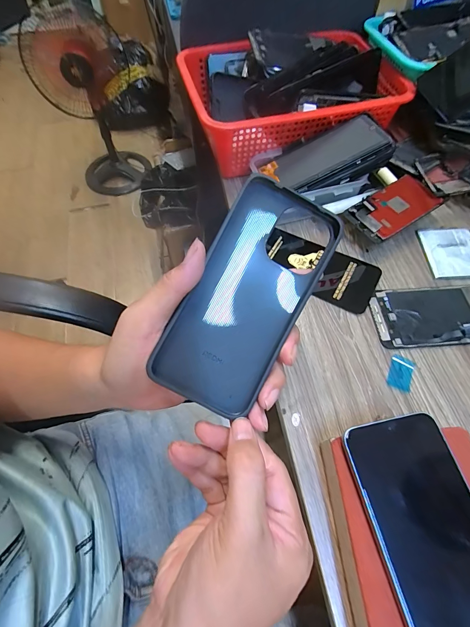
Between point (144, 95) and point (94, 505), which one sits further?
point (144, 95)

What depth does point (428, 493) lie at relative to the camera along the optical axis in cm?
23.4

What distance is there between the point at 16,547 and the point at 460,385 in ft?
1.359

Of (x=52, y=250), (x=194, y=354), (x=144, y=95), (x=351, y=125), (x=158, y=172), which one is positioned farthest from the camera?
(x=144, y=95)

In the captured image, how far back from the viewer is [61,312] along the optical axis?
435mm

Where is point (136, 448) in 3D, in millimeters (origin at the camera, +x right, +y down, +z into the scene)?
(-127, 174, 410)

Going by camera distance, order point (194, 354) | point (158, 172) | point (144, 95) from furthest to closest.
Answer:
point (144, 95) > point (158, 172) > point (194, 354)

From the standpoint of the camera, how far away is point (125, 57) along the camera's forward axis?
5.228ft

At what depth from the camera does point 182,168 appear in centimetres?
102.1

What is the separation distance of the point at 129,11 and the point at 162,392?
272.2 cm

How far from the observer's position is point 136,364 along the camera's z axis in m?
0.214

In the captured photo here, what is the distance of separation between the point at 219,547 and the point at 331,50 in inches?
21.86

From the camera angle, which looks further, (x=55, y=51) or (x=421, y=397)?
(x=55, y=51)

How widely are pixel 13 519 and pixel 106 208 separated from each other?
4.929ft

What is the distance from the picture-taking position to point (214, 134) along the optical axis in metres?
0.396

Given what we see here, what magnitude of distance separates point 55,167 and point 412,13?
61.82 inches

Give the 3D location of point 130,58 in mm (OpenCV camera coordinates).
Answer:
(-523, -1279, 1598)

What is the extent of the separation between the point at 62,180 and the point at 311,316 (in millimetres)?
1602

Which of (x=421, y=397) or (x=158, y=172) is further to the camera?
(x=158, y=172)

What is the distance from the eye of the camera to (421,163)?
0.434 meters

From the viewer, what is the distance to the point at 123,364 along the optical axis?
8.49 inches

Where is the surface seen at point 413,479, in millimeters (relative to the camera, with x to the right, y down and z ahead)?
(134, 125, 239)

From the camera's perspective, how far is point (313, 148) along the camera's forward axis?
0.409 metres
